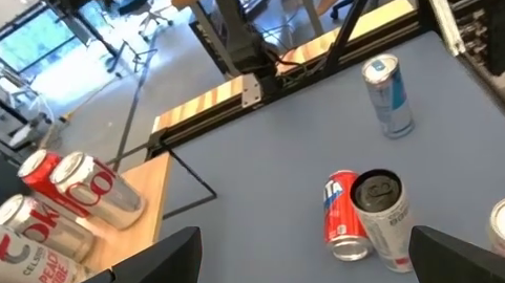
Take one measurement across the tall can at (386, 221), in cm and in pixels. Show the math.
True size ≈ 4.8 cm
Endpoints: (367, 231), (409, 211)
Apparent size = √((409 - 367)² + (231 - 211)²) = 47 px
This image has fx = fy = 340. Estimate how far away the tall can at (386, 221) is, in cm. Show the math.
Distance from the camera = focal length · true size / apparent size = 340 · 4.8 / 47 = 34.7 cm
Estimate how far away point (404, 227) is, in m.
0.356
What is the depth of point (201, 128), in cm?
89.3
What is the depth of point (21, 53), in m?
3.661
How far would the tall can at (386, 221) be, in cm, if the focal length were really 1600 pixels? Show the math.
Distance from the camera = focal length · true size / apparent size = 1600 · 4.8 / 47 = 163.4 cm
